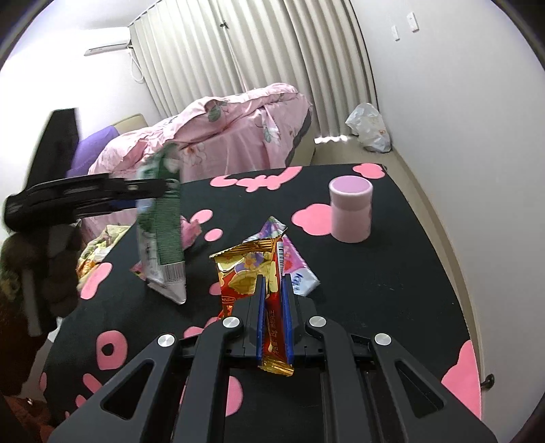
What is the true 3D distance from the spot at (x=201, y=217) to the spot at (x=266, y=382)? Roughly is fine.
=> ~29 centimetres.
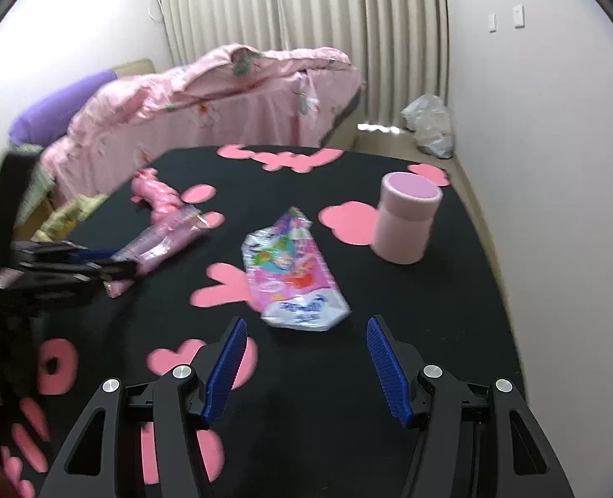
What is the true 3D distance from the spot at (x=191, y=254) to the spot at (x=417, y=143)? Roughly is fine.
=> ~181 centimetres.
